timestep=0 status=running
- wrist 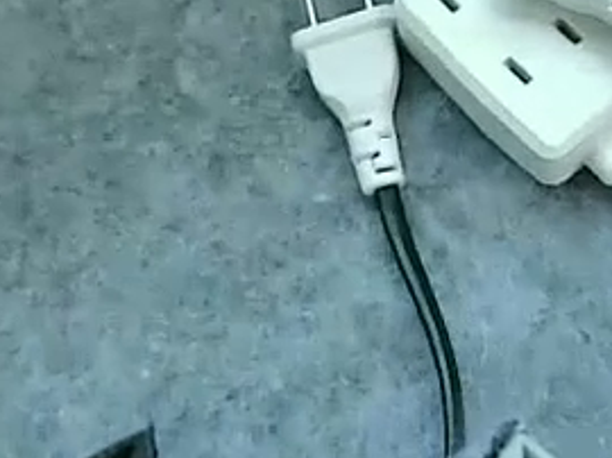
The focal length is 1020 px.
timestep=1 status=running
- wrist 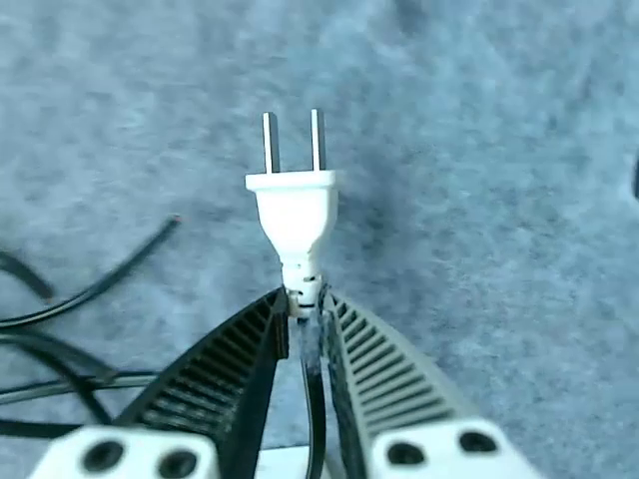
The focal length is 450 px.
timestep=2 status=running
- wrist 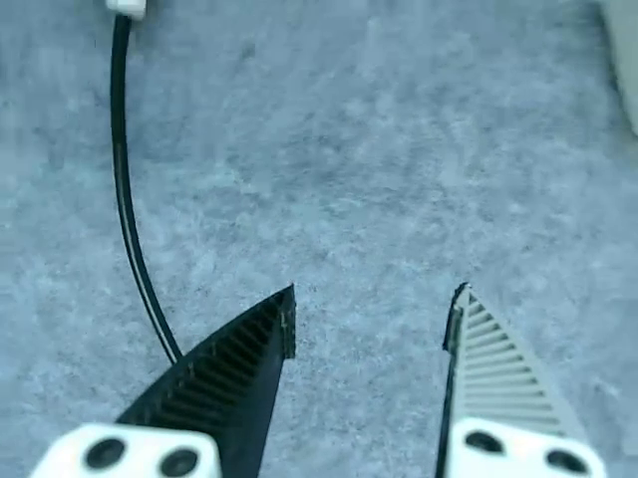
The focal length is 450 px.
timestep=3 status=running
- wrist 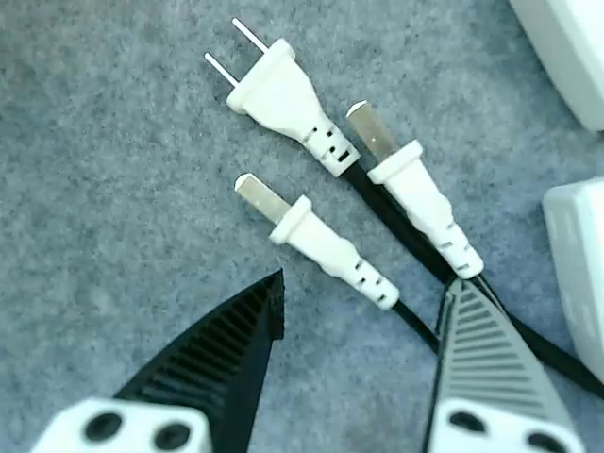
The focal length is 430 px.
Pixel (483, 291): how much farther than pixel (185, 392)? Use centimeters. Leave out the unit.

3.4

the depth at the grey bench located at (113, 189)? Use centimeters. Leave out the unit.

14.0

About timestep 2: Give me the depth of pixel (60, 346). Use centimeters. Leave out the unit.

17.4

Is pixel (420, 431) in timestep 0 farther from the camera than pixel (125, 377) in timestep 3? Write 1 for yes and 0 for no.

1

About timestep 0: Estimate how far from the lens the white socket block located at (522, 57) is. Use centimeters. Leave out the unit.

21.0

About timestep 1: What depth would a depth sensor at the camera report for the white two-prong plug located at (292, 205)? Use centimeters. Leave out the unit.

11.0

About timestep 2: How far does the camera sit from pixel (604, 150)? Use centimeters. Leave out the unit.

14.8

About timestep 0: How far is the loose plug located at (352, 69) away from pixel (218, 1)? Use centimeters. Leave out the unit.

4.7

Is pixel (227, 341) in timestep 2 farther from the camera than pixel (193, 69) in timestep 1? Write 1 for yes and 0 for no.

0

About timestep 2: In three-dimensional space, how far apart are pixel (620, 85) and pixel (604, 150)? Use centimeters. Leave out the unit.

2.1

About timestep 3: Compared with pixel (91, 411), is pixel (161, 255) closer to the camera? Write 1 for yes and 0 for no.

0

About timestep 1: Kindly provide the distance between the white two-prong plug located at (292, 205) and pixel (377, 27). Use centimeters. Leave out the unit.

5.2

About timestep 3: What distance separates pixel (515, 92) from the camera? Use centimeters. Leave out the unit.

11.7

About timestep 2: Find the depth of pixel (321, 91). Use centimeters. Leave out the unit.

14.7

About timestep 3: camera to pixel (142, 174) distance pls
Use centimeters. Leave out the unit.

13.8

